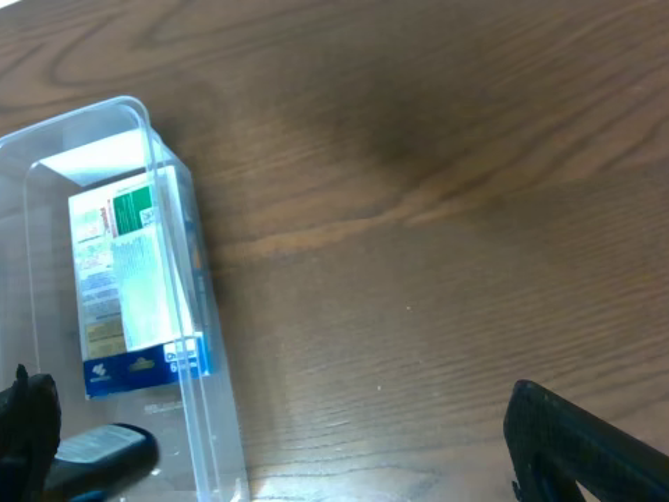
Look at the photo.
The distance from the camera to the container at (29,335) is 33 cm.
Relative to the end effector, the container at (29,335) falls on the left.
